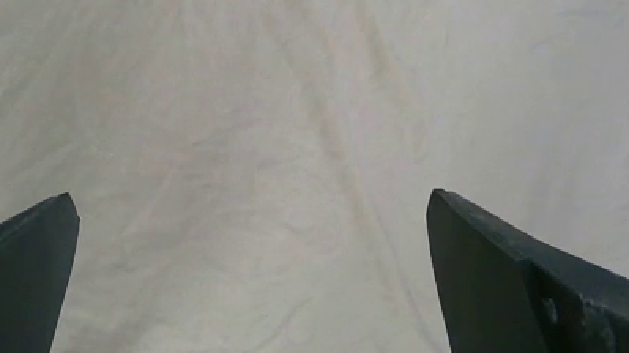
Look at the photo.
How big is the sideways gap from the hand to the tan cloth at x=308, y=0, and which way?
3.3 cm right
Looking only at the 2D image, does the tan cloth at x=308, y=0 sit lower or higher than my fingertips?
higher
